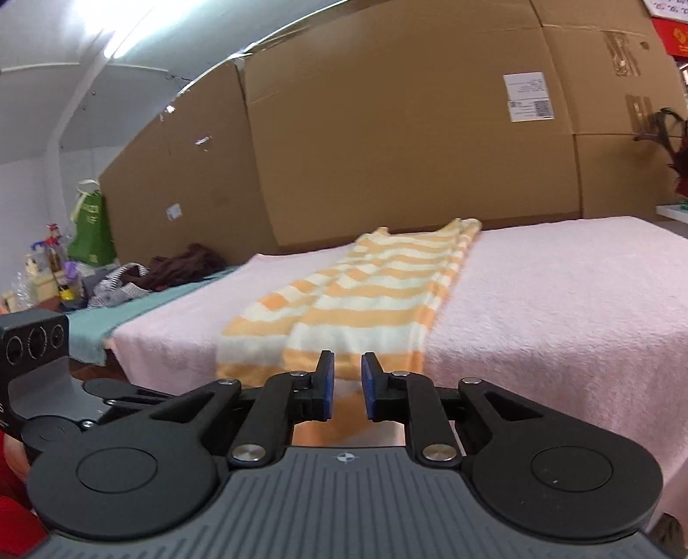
1. Please tell me the depth of point (226, 426) as seen from the camera. (Unit: centimetres) Answer in a sentence.
The camera is 7 cm from point (226, 426).
2. Please tell me the depth of point (439, 35) as seen from the camera. (Unit: centimetres) Answer in a sentence.
The camera is 45 cm from point (439, 35).
3. Please tell me the depth of point (401, 134) as seen from the camera. (Unit: centimetres) Answer in a sentence.
The camera is 55 cm from point (401, 134).
4. Please tell me the depth of point (505, 61) as seen from the camera. (Unit: centimetres) Answer in a sentence.
The camera is 42 cm from point (505, 61).
5. Please tell me the depth of point (188, 528) as seen from the camera. (Unit: centimetres) Answer in a sentence.
The camera is 3 cm from point (188, 528).
6. Please tell me the depth of point (170, 228) as seen from the camera. (Unit: centimetres) Answer in a sentence.
The camera is 96 cm from point (170, 228).
7. does point (124, 102) exceed 80 cm in distance from the camera
yes
8. dist point (124, 102) to point (226, 426), in centimetres? Answer in a sentence.
I'd say 234 cm.
